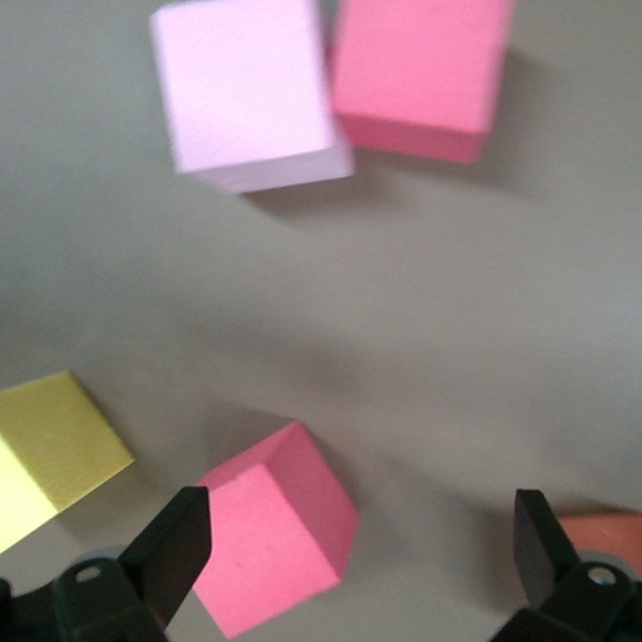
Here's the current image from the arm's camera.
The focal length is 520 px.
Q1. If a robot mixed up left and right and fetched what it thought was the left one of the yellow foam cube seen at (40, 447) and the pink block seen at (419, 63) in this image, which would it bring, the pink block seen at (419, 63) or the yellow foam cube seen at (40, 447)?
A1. the pink block

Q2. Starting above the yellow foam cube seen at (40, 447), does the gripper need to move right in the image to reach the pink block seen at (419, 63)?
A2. yes

